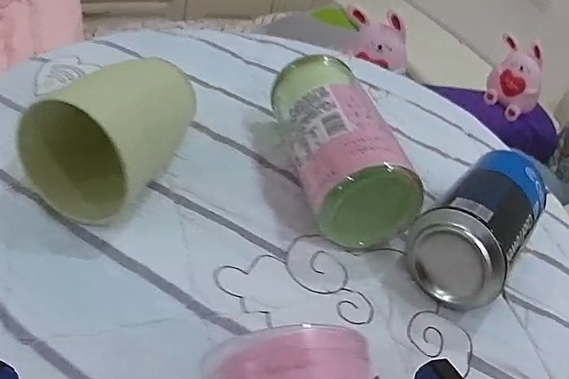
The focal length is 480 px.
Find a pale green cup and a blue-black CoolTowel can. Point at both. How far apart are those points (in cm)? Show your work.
Pale green cup: pixel (144, 98), depth ≈ 25.5 cm
Blue-black CoolTowel can: pixel (464, 244), depth ≈ 22.5 cm
Offset across the image ≈ 18.8 cm
Depth offset = 25.5 - 22.5 = 3.0 cm
Straight-line distance = √(offset across the image² + depth offset²) = √(18.8² + 3.0²) = 19.0 cm
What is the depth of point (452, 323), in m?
0.244
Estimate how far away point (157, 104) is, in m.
0.262
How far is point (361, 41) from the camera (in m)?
0.670
